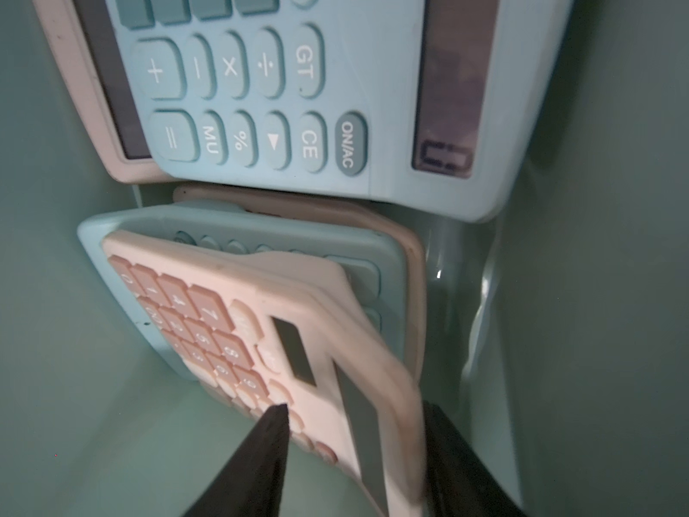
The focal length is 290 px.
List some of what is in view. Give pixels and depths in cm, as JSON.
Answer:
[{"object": "pink calculator", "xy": [272, 334], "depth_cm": 8.9}, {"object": "aqua calculator", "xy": [295, 113], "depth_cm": 9.2}]

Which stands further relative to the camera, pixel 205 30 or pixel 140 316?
pixel 140 316

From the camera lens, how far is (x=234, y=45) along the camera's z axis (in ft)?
0.30

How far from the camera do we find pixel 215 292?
95 mm

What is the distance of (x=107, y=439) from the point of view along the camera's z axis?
16.0cm

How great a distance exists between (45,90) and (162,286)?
0.288ft

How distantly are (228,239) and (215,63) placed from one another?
5.6cm

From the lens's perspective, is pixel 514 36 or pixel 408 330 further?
pixel 408 330

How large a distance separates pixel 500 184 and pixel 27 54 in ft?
0.56

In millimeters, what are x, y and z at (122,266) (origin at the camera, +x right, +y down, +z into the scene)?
(-88, 3, 118)

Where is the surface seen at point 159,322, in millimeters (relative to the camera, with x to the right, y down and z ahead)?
(-80, 26, 130)

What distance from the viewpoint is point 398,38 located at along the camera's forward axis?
73mm

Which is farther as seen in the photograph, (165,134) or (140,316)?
(140,316)

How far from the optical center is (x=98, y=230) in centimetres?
12.7

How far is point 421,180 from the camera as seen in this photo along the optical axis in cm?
8.6

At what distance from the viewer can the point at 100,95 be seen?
0.12m

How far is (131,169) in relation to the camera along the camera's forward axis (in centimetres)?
13.0
